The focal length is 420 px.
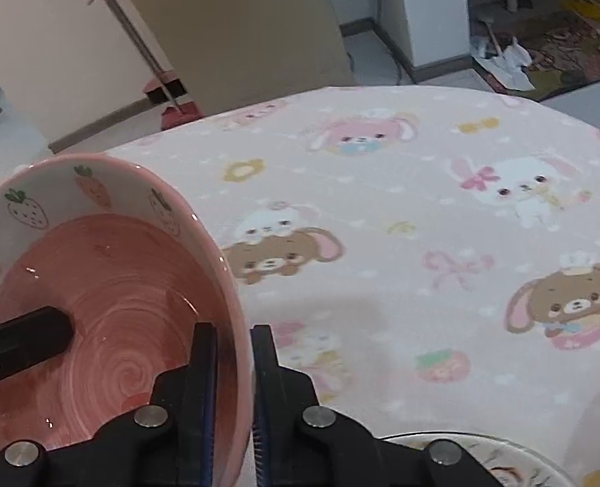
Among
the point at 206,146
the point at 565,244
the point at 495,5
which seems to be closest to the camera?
the point at 565,244

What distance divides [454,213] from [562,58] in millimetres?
1567

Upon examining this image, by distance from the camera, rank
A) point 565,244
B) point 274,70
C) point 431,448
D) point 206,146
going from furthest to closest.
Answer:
point 274,70, point 206,146, point 565,244, point 431,448

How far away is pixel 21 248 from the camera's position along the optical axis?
123 mm

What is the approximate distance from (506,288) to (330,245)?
12.0cm

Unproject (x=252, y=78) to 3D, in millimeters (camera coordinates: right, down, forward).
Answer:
(-134, -513, 1215)

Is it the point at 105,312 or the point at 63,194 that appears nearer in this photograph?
the point at 63,194

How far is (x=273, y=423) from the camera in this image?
0.079 meters

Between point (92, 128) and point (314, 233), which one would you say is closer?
point (314, 233)

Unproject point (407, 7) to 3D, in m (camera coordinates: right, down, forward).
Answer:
(0.379, -0.749, 1.163)

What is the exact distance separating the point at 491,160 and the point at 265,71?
1062 millimetres

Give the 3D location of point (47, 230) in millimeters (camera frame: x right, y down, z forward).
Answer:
(-87, -4, 125)

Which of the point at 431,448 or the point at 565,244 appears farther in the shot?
the point at 565,244

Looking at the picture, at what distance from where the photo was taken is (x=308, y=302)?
0.857ft

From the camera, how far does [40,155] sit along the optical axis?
188.3 centimetres

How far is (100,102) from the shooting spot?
165.2 centimetres

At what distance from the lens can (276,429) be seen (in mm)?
78

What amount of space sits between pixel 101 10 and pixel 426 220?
157.2 centimetres

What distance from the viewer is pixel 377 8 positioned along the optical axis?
1444mm

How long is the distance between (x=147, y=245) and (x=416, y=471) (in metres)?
0.106

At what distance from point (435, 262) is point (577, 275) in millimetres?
98

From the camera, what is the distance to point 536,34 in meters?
1.395

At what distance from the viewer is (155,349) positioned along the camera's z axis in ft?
0.445
